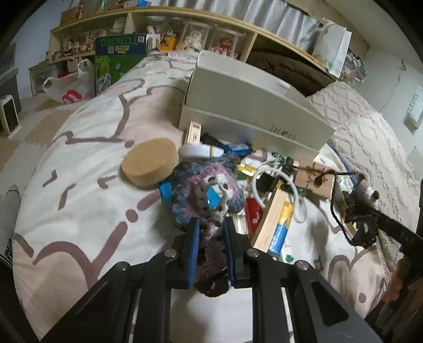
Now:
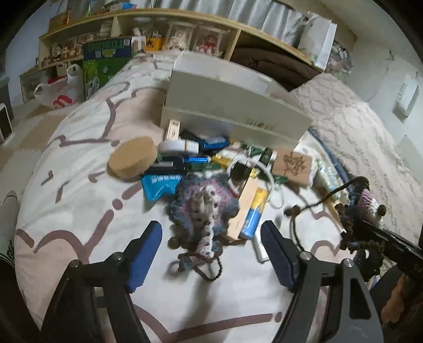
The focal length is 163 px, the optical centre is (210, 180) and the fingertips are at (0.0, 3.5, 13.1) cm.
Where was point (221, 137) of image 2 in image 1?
[244, 143]
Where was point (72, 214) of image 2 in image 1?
[78, 225]
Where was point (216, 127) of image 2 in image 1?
[238, 132]
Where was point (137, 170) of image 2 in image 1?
[157, 176]
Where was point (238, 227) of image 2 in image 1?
[267, 243]
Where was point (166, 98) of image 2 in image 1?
[187, 97]
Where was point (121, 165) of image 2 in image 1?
[137, 170]
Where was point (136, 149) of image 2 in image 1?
[155, 153]
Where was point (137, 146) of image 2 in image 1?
[156, 148]
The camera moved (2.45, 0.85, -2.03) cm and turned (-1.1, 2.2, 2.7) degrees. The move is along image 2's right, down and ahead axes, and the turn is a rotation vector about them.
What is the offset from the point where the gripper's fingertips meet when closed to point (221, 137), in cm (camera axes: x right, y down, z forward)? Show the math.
Same point in image 1: (244, 143)
Lens distortion: small
Corrected for the turn = (244, 143) rotated by (1.1, -2.2, -2.7) degrees = (236, 139)
Shift in x = 236 - 221 = 15 px
Pixels from centre = 236 - 210 = 26 px
Depth = (focal length × move right - pixels from centre × move ahead) / shift = (163 × 2.45 - 26 × (-2.03)) / 15 = (399.35 - (-52.78)) / 15 = 452.13 / 15 = 30.1 cm
Right of the camera ≈ 2.2 cm
Down from the camera ≈ -8.3 cm
From the fingertips = (right, down, depth) - fingertips = (2.2, -8.3, 30.1) - (0.0, 3.5, 13.1) = (2.2, -11.8, 17.0) cm
Between the fingers? no
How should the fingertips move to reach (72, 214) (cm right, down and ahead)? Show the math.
Same point in image 1: (78, 225)
Lens distortion: too large to triangulate
Depth by eye ≈ 13.2 cm
Right of the camera ≈ -15.6 cm
Down from the camera ≈ 3.9 cm
From the fingertips = (right, down, depth) - fingertips = (-15.6, 3.9, 13.2) - (0.0, 3.5, 13.1) = (-15.6, 0.4, 0.1) cm
Between the fingers? no
